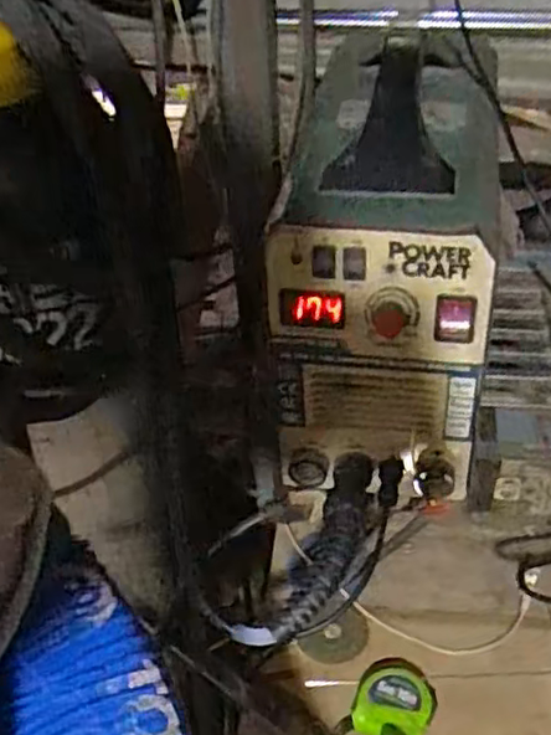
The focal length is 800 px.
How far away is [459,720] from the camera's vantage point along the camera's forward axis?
669 millimetres

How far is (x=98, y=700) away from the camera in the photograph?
294 mm

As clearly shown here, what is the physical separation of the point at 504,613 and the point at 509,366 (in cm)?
24.7

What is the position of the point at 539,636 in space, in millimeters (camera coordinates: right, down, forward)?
(257, 261, 729)

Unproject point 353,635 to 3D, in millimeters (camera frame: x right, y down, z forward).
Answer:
(74, 258, 736)

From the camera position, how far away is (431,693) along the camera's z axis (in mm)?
672

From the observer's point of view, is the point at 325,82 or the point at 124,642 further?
the point at 325,82

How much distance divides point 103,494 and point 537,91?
600 millimetres

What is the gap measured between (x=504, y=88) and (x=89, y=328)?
0.461 metres

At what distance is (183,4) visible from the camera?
33.75 inches

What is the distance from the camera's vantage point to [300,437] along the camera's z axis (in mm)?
628

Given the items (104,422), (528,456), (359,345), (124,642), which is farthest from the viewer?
(104,422)

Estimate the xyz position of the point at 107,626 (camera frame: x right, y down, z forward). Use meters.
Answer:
(-0.067, 0.104, 0.315)

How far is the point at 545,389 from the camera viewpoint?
0.753m

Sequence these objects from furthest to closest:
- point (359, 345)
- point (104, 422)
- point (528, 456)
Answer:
point (104, 422) → point (528, 456) → point (359, 345)

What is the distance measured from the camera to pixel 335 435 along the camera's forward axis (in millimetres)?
621

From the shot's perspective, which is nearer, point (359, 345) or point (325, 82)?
point (359, 345)

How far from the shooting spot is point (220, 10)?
87.1 cm

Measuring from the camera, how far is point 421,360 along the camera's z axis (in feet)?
1.836

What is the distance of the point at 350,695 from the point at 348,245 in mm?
407

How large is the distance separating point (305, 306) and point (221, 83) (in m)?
0.433

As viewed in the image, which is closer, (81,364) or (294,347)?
(294,347)

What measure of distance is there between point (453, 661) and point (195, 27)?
2.245ft
